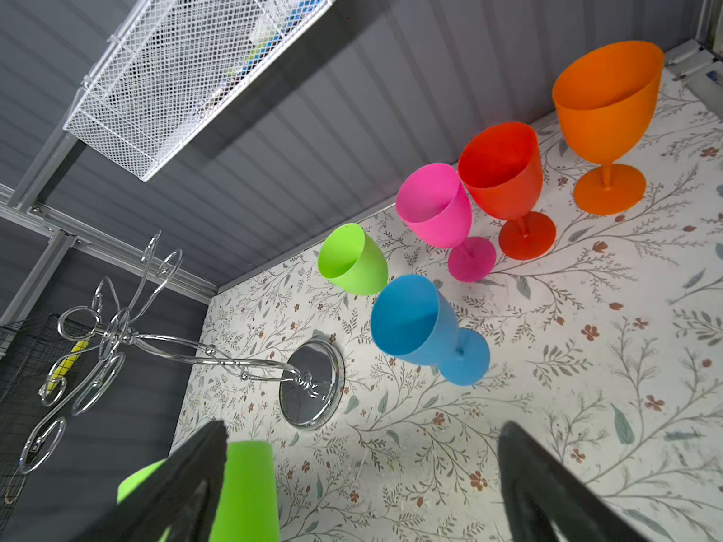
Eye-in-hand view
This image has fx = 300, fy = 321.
Question: what is distance of pixel (527,106) to the camera
Give it in cm.
Answer: 51.6

Question: what is distance of pixel (70,150) to the camera
Give it in cm.
Answer: 57.5

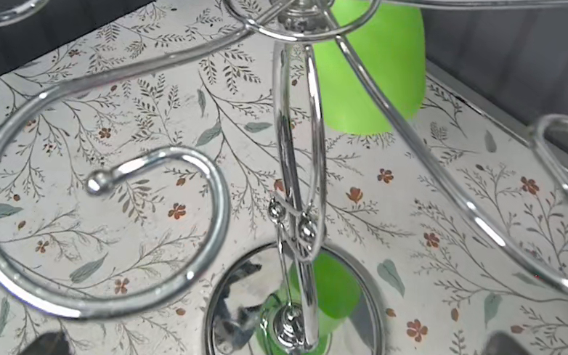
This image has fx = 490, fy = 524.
Question: what is distance of pixel (71,228) to the camera
Give it in cm.
Answer: 47.6

Question: what is distance of pixel (18,242) to the camera
Give it in cm.
Answer: 46.8

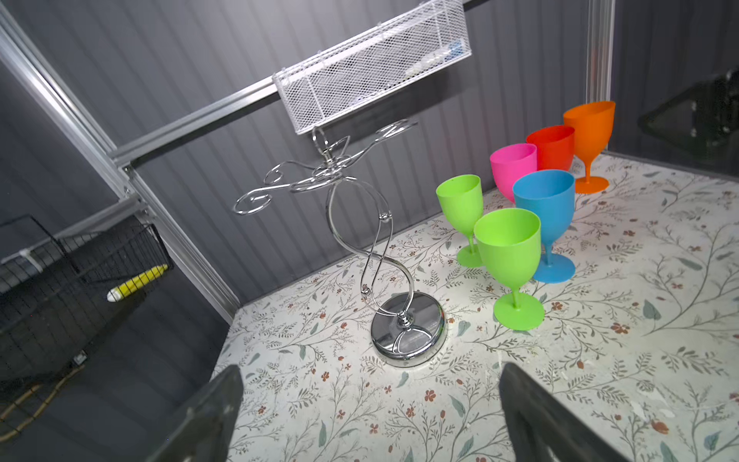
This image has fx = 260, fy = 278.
Question: what is distance of pixel (543,370) to the camera
Give it in cm.
Answer: 35.5

Question: what is distance of pixel (265,262) to the camera
Give it in cm.
Answer: 78.6

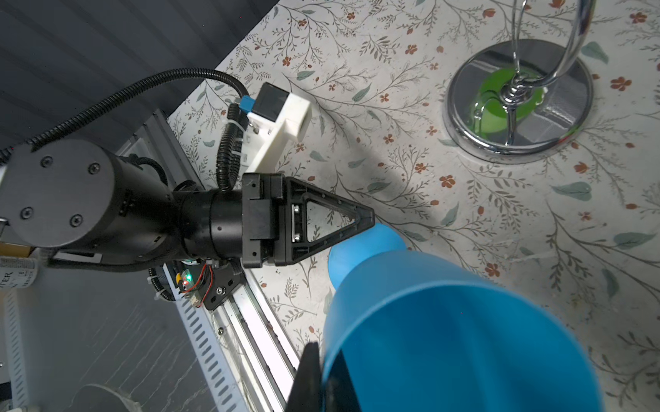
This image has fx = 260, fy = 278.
Question: what is distance of pixel (175,0) to the camera
Give it in cm.
Answer: 44.2

Question: what is distance of pixel (173,257) to the camera
Give it in cm.
Answer: 21.2

